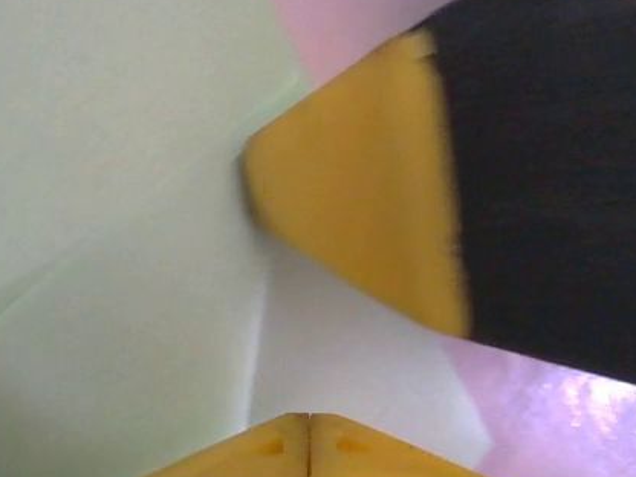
### Depth of the surface at <561, 219> from the viewer?
A: 3.2 centimeters
B: 6.2 centimeters
C: 22.7 centimeters
D: 11.9 centimeters
B

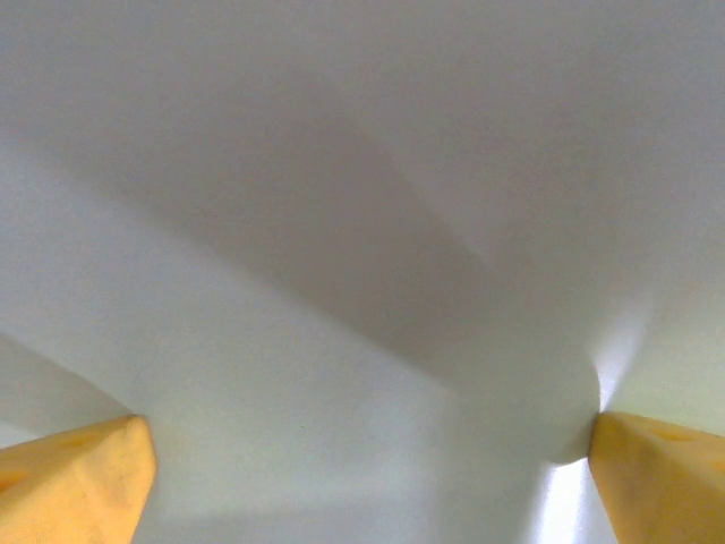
### Depth of the surface at <248, 434> from the viewer?
A: 9.4 centimeters
B: 4.3 centimeters
C: 2.0 centimeters
D: 20.5 centimeters
A

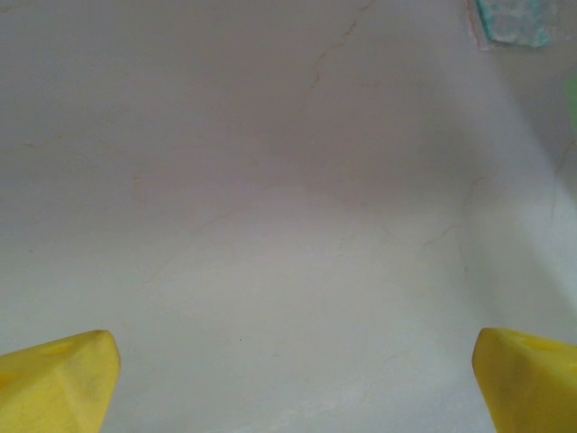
### Depth of the surface at <536, 204> from the viewer?
A: 54.8 centimeters
B: 33.3 centimeters
C: 20.3 centimeters
D: 12.3 centimeters
B

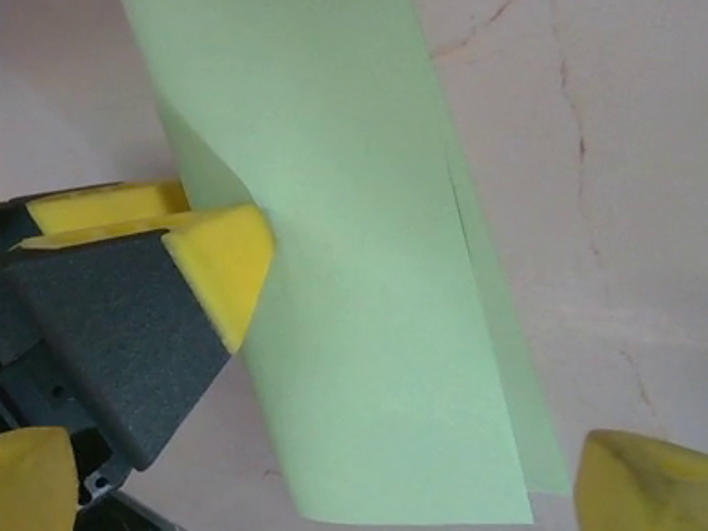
### Depth of the surface at <399, 500> from the viewer?
A: 16.4 centimeters
B: 24.0 centimeters
C: 35.0 centimeters
D: 51.0 centimeters
B

